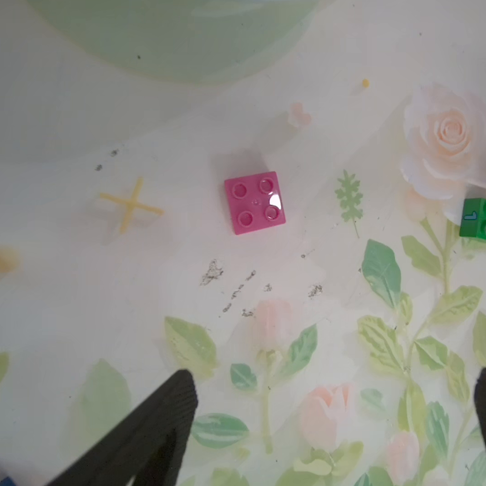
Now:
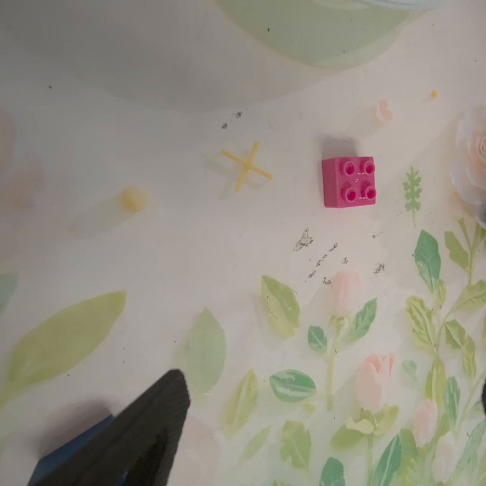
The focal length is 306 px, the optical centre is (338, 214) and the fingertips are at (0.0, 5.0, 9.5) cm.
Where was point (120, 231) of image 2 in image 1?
out of view
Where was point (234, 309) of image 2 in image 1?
[135, 357]
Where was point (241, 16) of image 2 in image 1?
[107, 50]
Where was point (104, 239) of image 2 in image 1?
out of view
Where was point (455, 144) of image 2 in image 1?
[403, 135]
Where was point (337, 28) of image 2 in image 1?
[226, 37]
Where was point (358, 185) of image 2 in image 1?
[258, 206]
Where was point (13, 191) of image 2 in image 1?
out of view
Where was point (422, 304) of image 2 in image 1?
[380, 323]
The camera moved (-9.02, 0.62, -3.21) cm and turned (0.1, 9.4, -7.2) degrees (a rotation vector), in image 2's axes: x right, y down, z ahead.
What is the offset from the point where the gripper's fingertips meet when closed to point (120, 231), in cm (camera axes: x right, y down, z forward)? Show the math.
Match in image 1: out of view, so can't triangulate
Estimated depth ≈ 15.8 cm
Right of the camera = (x - centre x) × depth / focal length = (120 - 338) × 15.8 / 306 = -11.3 cm
Down from the camera = (y - centre y) × depth / focal length = (231 - 214) × 15.8 / 306 = 0.9 cm
Offset = (right, down, depth) - fingertips = (-11.3, 0.9, 15.8) - (0.0, 5.0, 9.5) = (-11.3, -4.1, 6.3) cm
Would the fingertips close on that exact spot? no
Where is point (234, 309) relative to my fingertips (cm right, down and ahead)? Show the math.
Match in image 1: (135, 357)
Lens distortion: small
Corrected for the turn = (135, 357) rotated by (-0.1, -9.4, 7.2) degrees = (33, 344)
Disparity in x = 33 - 234 = -201 px
Pixels from centre = 33 - 338 = -305 px
Depth = (focal length × move right - pixels from centre × move ahead) / disparity = (306 × (-9.02) - (-305) × (-3.21)) / (-201) = (-2760.12 - 979.05) / (-201) = -3739.17 / (-201) = 18.6 cm
Right of the camera ≈ -6.3 cm
Down from the camera ≈ 5.4 cm
Offset = (right, down, depth) - fingertips = (-6.3, 5.4, 18.6) - (0.0, 5.0, 9.5) = (-6.3, 0.4, 9.1) cm
Would the fingertips close on that exact spot? no
